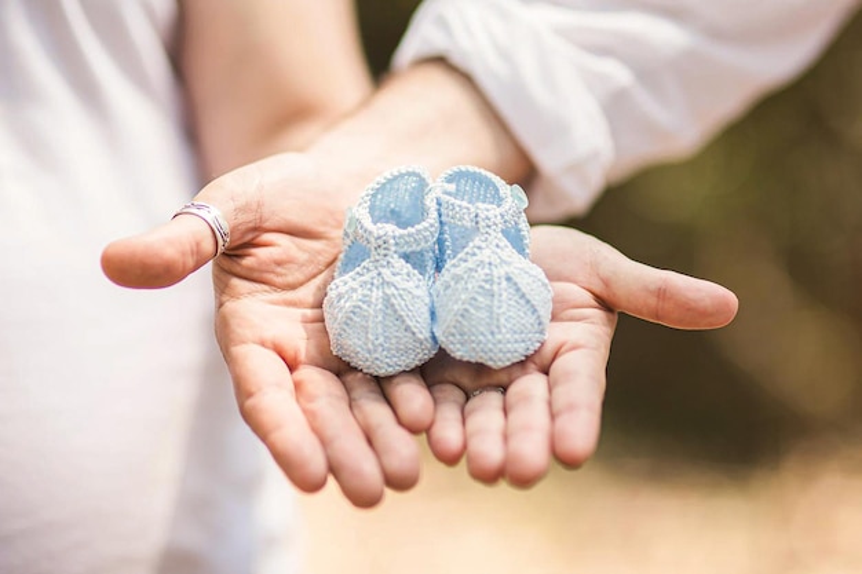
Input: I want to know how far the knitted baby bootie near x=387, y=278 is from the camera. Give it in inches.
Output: That's 23.3 in.
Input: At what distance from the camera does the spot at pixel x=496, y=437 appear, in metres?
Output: The camera is 0.517 m from the spot at pixel x=496, y=437.
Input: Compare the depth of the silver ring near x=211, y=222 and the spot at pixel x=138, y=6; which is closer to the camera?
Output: The silver ring near x=211, y=222.
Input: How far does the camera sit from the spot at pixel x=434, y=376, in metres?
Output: Maybe 0.587 m.
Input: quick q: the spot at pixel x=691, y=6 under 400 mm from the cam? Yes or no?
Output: no
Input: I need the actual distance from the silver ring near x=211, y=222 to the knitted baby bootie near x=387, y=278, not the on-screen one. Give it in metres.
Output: About 0.082 m, straight-line.
